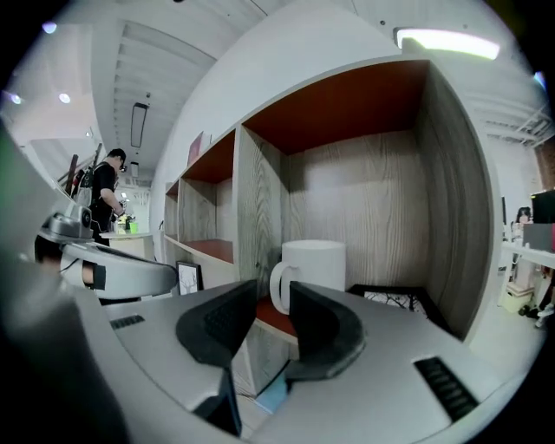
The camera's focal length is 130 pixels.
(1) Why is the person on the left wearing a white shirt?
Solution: The person on the left is actually wearing a dark shirt, not a white one.
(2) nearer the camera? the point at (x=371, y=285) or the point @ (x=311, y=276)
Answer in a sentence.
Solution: I'd say the point @ (x=311, y=276).
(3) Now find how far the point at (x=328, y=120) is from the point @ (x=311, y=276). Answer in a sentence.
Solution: The distance is about 20.7cm.
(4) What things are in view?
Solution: Mug, shelves, gripper, person, framed items, ceiling light
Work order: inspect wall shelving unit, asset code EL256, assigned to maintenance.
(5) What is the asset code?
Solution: The asset code is EL256.
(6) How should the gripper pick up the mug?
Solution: Close the jaws gently on its handle or sides and keep it upright while lifting it clear of the shelf.
